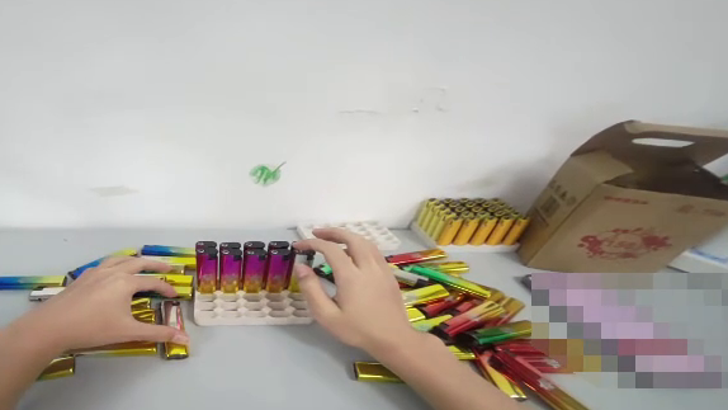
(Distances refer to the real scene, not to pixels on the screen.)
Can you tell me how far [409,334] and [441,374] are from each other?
1.59 inches

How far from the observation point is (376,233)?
580 mm

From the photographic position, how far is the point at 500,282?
0.54m

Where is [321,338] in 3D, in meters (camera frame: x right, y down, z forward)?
(-0.038, 0.162, 0.366)

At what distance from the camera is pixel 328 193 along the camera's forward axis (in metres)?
0.55

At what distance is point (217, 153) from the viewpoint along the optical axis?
458mm

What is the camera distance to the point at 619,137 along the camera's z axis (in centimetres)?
55.0

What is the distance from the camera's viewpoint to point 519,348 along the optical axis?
41.2 centimetres

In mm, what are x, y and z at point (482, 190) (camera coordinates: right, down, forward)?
(148, -23, 631)

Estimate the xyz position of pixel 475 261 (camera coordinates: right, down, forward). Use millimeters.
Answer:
(129, 96, 561)

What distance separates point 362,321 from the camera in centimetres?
32.3

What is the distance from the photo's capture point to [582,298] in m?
0.51

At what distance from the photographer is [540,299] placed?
0.53 m

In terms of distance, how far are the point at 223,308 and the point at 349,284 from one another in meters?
0.14
